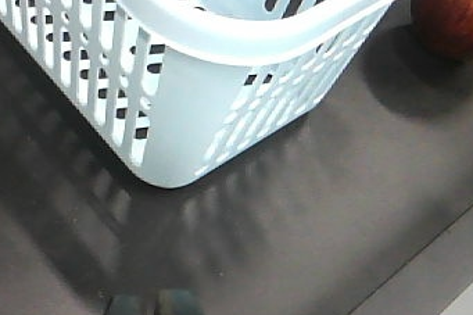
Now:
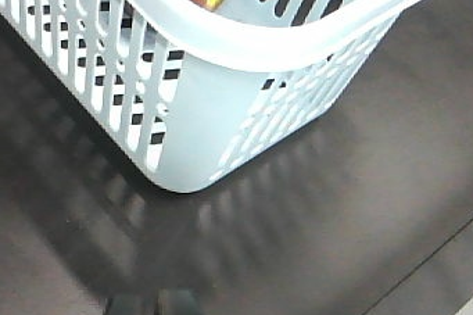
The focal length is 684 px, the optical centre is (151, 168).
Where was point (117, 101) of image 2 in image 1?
[101, 95]
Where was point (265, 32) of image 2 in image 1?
[252, 25]
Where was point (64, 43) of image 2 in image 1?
[50, 36]
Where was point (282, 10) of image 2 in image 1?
[272, 4]
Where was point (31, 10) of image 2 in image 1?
[17, 3]
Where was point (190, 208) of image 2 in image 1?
[175, 204]
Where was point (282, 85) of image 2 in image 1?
[266, 79]
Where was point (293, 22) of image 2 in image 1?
[283, 17]
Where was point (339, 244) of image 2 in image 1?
[330, 237]
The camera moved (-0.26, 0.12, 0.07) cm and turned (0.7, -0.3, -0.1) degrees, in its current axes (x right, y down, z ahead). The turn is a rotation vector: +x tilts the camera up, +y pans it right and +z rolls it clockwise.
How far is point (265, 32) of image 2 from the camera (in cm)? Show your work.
Same point in image 1: (252, 25)
Lens distortion: small
Corrected for the turn = (252, 25) rotated by (-0.7, 0.3, 0.1) degrees = (256, 34)
Disparity in x = 256 - 265 = -9 px, too small to triangulate
Depth by eye: about 26.7 cm
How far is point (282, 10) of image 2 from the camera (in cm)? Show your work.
Same point in image 1: (272, 4)
Lens distortion: small
Corrected for the turn = (272, 4) rotated by (-0.7, 0.3, 0.1) degrees = (276, 13)
Disparity in x = 276 - 282 = -6 px, too small to triangulate
Depth by eye: about 47.6 cm
